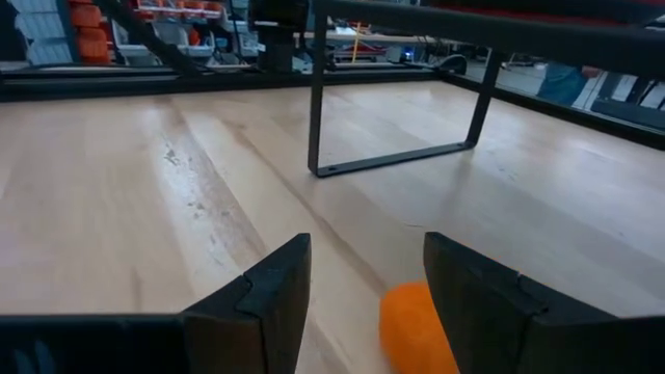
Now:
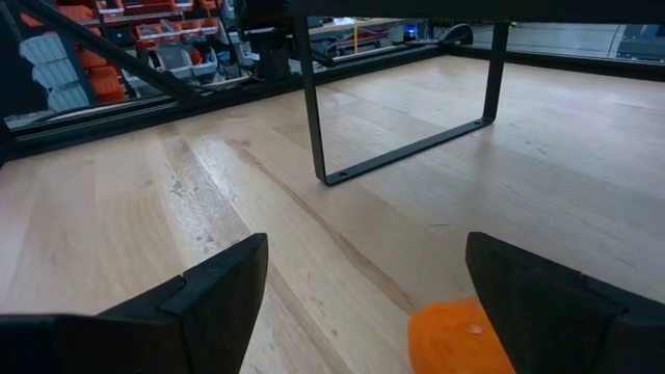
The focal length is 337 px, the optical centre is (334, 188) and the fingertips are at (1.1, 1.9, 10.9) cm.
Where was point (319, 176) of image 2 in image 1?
[311, 167]
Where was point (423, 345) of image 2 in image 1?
[394, 313]
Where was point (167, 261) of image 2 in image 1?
[158, 220]
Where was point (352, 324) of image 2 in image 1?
[328, 295]
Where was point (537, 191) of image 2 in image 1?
[504, 211]
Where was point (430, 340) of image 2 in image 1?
[401, 309]
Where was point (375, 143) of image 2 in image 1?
[365, 147]
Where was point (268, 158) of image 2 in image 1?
[263, 143]
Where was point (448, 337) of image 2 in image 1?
[416, 309]
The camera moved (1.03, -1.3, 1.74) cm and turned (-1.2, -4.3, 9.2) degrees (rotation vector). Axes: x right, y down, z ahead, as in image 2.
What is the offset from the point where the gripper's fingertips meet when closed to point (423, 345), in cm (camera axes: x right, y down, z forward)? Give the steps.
Match in image 1: (394, 313)
Lens distortion: small
Corrected for the turn = (394, 313) rotated by (1.2, 4.3, -9.2) degrees = (439, 294)
Disparity in y = 294 − 345 = -51 px
Pixels from centre = 294 − 188 = 106 px
Depth = (focal length × move down − pixels from centre × move ahead) ÷ disparity = (337 × (-1.3) − 106 × 1.74) ÷ (-51) = (-438.1 − 184.44) ÷ (-51) = -622.54 ÷ (-51) = 12.2 cm
Right of the camera = (x − centre x) × depth ÷ focal length = (423 − 334) × 12.2 ÷ 337 = 3.2 cm
Down from the camera = (y − centre y) × depth ÷ focal length = (345 − 188) × 12.2 ÷ 337 = 5.7 cm
Offset = (right, down, depth) − fingertips = (3.2, 5.7, 12.2) − (1.1, 1.9, 10.9) = (2.1, 3.8, 1.3) cm
Between the fingers? no
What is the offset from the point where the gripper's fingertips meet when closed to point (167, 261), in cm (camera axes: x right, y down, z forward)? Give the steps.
Match in image 1: (158, 220)
Lens distortion: small
Corrected for the turn = (158, 220) rotated by (1.2, 4.3, -9.2) degrees = (196, 237)
Disparity in x = 196 − 167 = 29 px
Pixels from centre = 196 − 334 = -138 px
Depth = (focal length × move right − pixels from centre × move ahead) ÷ disparity = (337 × 1.03 − (-138) × 1.74) ÷ 29 = (347.11 − (-240.12)) ÷ 29 = 587.23 ÷ 29 = 20.2 cm
Right of the camera = (x − centre x) × depth ÷ focal length = (167 − 334) × 20.2 ÷ 337 = -10.0 cm
Down from the camera = (y − centre y) × depth ÷ focal length = (261 − 188) × 20.2 ÷ 337 = 4.4 cm
Offset = (right, down, depth) − fingertips = (-10.0, 4.4, 20.2) − (1.1, 1.9, 10.9) = (-11.1, 2.5, 9.3) cm
Between the fingers? no
